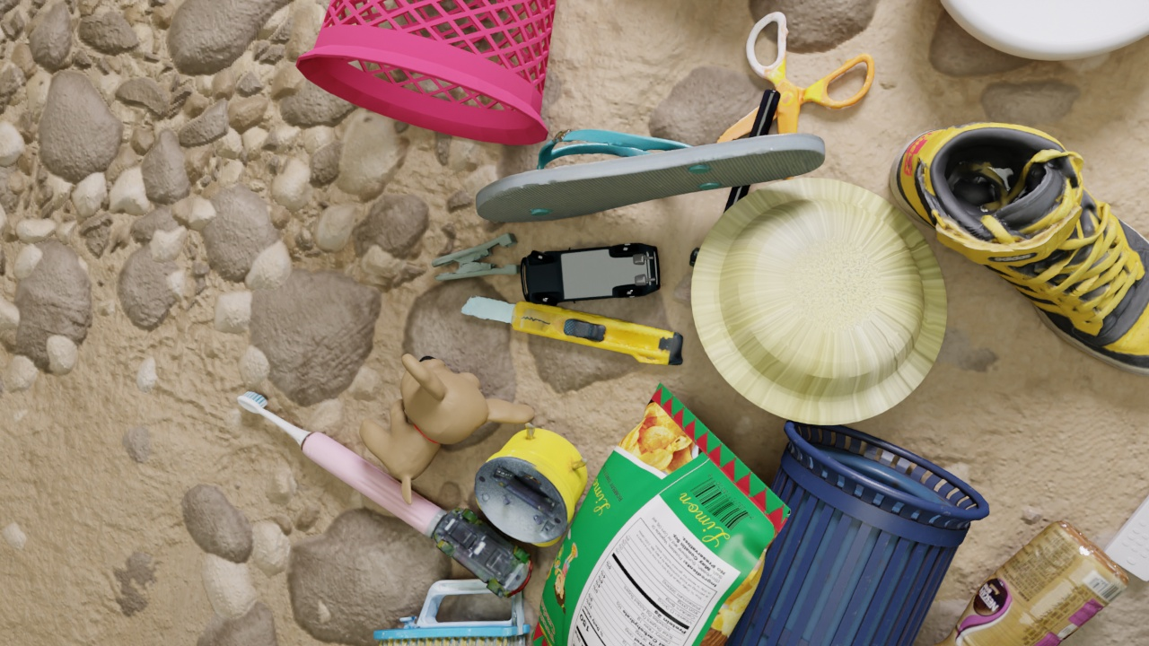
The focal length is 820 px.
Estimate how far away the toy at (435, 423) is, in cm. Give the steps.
Edges: (402, 498), (533, 409)
Actual span across the view ≈ 13.0 cm
Apparent span = √((533 - 402)² + (498 - 409)²) = 158 px
Distance from the camera = focal length · actual span / apparent span = 820 · 13.0 / 158 = 67.5 cm
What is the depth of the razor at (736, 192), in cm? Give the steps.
Edges: (772, 89), (693, 266)
Actual span across the view ≈ 14.6 cm
Apparent span = √((772 - 693)² + (266 - 89)²) = 194 px
Distance from the camera = focal length · actual span / apparent span = 820 · 14.6 / 194 = 61.7 cm
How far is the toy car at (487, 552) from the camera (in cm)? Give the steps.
Edges: (439, 519), (526, 584)
Actual span across the view ≈ 9.1 cm
Apparent span = √((526 - 439)² + (584 - 519)²) = 109 px
Distance from the camera = focal length · actual span / apparent span = 820 · 9.1 / 109 = 68.5 cm
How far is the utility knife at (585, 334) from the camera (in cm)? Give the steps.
Edges: (463, 305), (681, 352)
Actual span across the view ≈ 18.3 cm
Apparent span = √((681 - 463)² + (352 - 305)²) = 223 px
Distance from the camera = focal length · actual span / apparent span = 820 · 18.3 / 223 = 67.3 cm
